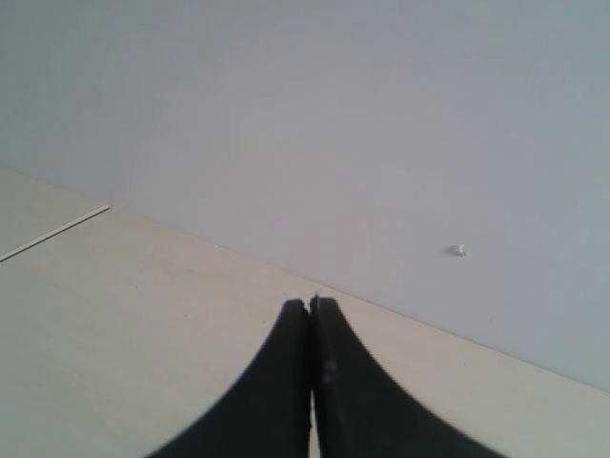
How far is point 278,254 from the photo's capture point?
0.703m

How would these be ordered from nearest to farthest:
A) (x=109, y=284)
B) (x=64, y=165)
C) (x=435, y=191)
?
(x=109, y=284) < (x=435, y=191) < (x=64, y=165)

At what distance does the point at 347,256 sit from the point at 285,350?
1.968 feet

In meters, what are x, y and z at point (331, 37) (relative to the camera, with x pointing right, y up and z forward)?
(0.035, 0.212, 0.588)

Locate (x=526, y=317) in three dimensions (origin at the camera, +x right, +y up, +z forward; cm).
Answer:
(31.7, -15.5, 67.1)

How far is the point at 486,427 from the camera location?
535 mm

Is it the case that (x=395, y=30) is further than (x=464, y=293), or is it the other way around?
(x=464, y=293)

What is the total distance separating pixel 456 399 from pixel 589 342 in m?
0.248

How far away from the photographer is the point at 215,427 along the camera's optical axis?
0.065m

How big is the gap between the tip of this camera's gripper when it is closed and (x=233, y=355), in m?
0.417

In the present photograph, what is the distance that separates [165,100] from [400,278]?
417 millimetres

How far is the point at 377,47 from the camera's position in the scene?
584 mm

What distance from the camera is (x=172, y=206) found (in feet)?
2.332

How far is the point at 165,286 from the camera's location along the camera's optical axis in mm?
582

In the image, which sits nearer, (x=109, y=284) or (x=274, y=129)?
(x=109, y=284)

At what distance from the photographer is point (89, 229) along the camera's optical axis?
652mm

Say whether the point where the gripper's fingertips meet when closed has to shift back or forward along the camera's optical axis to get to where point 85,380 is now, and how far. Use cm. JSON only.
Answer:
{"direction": "forward", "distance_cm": 29.1}

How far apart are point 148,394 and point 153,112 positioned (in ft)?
1.281

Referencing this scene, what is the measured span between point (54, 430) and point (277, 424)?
14.51 inches

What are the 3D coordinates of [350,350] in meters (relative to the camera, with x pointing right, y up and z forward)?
(0.009, -0.027, 0.090)

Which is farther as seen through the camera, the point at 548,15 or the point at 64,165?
the point at 64,165

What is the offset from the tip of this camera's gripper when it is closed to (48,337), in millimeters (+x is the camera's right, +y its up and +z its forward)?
(-239, -89, 322)

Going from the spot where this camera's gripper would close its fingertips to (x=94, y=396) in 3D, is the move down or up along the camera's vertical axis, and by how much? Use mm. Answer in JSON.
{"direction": "down", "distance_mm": 126}

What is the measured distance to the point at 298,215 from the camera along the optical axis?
0.674 meters

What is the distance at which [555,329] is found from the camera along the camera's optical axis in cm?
67.1

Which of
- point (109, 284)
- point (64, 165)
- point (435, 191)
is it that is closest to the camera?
point (109, 284)

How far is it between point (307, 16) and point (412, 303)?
0.424 meters
